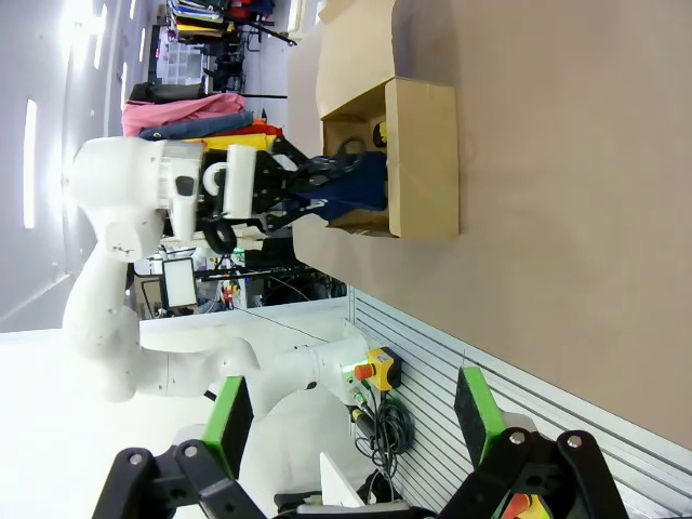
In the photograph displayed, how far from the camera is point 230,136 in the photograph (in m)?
1.903

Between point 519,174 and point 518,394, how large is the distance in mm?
365

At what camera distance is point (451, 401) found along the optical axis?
0.716m

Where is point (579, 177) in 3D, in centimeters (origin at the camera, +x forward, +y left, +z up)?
(29.3, -20.2, 7.8)

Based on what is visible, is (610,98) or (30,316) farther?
(30,316)

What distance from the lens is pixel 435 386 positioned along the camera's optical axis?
0.764 m

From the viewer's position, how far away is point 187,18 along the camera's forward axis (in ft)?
12.804

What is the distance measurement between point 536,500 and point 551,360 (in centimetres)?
25.7

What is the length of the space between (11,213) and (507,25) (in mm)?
3338

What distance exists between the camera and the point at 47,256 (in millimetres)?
2976

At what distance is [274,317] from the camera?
6.923 ft

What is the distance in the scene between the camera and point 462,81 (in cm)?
41.1

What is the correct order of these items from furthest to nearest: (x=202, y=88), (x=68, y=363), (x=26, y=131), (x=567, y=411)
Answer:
(x=26, y=131)
(x=202, y=88)
(x=68, y=363)
(x=567, y=411)

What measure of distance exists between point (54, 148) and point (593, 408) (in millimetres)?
4570

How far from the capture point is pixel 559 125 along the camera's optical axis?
30.2cm

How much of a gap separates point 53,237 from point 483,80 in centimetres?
420.3

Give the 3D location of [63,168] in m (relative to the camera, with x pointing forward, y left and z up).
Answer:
(3.450, 3.165, 1.106)

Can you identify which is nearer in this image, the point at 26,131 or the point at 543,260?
the point at 543,260

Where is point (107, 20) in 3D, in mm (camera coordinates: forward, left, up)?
(4540, 3865, 3990)

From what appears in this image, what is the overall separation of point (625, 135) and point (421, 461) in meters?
0.813

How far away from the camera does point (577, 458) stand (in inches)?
3.13

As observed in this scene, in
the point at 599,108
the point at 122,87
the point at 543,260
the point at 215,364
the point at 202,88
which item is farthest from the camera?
the point at 122,87

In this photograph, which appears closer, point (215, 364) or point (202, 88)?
point (215, 364)
